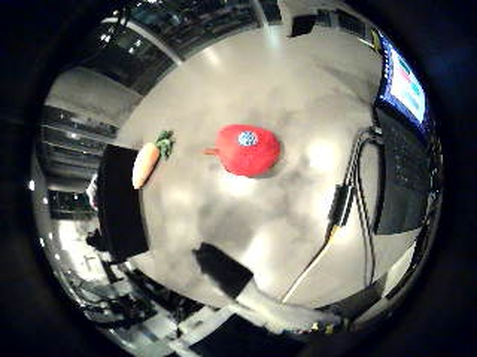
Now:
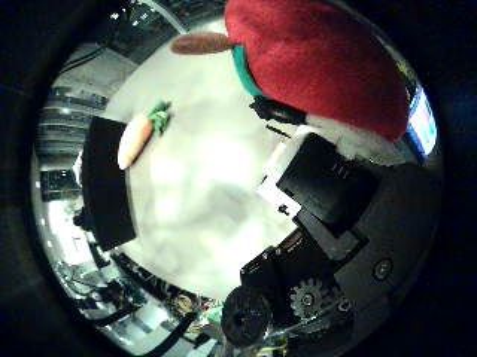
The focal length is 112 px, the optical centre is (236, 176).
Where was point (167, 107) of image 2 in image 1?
[170, 135]
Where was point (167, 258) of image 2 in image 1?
[179, 271]
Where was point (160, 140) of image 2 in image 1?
[167, 164]
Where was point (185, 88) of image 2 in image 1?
[183, 118]
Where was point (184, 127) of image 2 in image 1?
[185, 151]
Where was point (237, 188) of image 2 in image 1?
[233, 198]
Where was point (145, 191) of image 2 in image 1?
[157, 209]
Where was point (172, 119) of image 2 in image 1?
[174, 145]
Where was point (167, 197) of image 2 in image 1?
[176, 212]
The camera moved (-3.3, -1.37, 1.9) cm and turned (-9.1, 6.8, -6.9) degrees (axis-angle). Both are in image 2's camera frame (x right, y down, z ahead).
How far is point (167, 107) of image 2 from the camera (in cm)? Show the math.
Match in image 1: (170, 135)
Lens distortion: too large to triangulate
Estimated depth ~ 21.5 cm
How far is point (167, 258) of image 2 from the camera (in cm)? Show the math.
Match in image 1: (179, 271)
Lens distortion: too large to triangulate
Estimated depth ~ 22.6 cm
